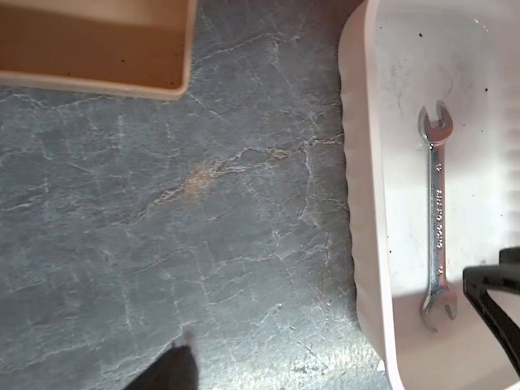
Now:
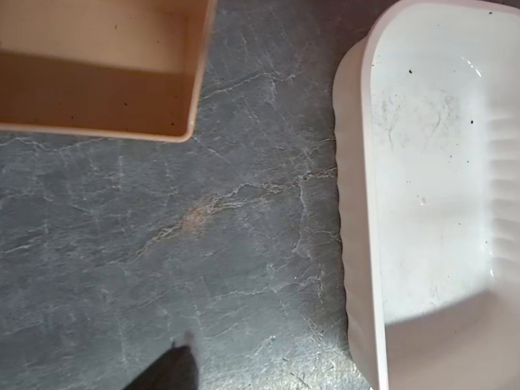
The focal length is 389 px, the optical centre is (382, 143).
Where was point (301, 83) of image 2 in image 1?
[305, 45]
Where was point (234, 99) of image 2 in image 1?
[236, 60]
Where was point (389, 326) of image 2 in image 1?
[398, 297]
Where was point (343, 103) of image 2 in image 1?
[348, 65]
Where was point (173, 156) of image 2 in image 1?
[174, 117]
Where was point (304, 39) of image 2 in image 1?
out of view
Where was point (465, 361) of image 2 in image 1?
[479, 335]
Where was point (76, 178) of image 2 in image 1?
[75, 137]
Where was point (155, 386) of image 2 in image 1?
on the gripper
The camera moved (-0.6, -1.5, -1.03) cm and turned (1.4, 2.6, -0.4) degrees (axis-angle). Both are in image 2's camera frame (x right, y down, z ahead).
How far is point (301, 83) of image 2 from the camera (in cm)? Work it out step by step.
In image 1: (305, 45)
Lens distortion: small, but non-square pixels can throw off triangulation
Depth by eye ≈ 24.8 cm
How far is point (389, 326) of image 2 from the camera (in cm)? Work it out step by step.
In image 1: (398, 297)
Lens distortion: small, but non-square pixels can throw off triangulation
Depth by eye ≈ 27.9 cm
